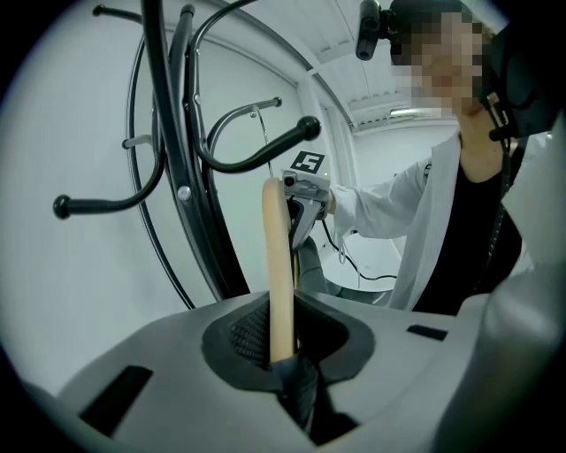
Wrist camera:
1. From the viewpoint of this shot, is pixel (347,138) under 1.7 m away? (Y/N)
N
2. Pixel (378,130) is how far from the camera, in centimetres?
305 cm, roughly.
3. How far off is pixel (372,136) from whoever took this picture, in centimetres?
320 cm from the camera.
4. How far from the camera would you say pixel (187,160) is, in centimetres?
Close to 10 cm.
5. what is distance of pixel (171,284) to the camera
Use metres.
Close to 0.44 m.
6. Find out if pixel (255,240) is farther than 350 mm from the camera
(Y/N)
Y
